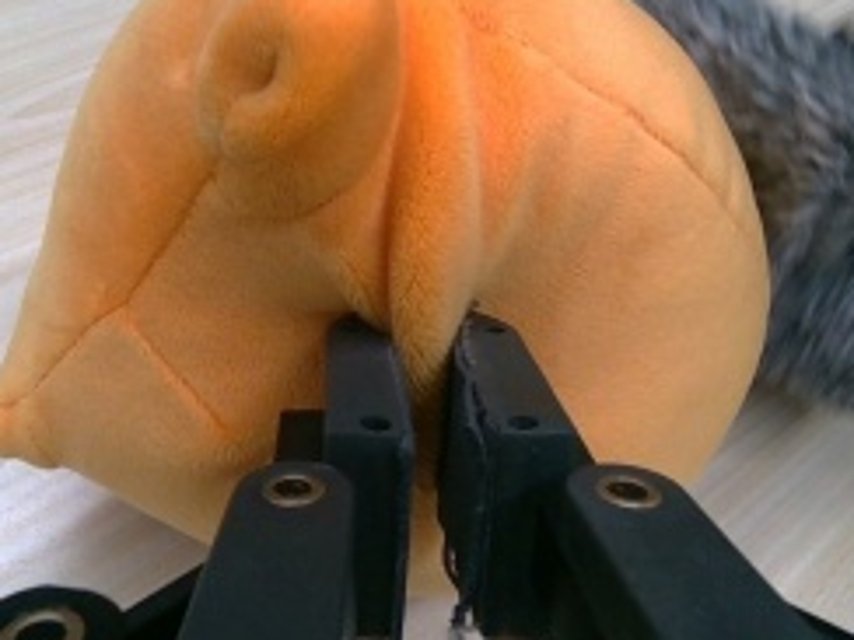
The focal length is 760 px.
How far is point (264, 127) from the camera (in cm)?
8.5
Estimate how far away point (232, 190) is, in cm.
9.2
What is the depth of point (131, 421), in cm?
11.0
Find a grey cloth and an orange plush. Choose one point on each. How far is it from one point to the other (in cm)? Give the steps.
Grey cloth: pixel (820, 103), depth ≈ 15.1 cm
Orange plush: pixel (397, 134), depth ≈ 9.2 cm
Offset in the image plane ≈ 9.1 cm
Depth offset = 15.1 − 9.2 = 5.9 cm
Distance = √(offset in the image plane² + depth offset²) = √(9.1² + 5.9²) = 10.8 cm
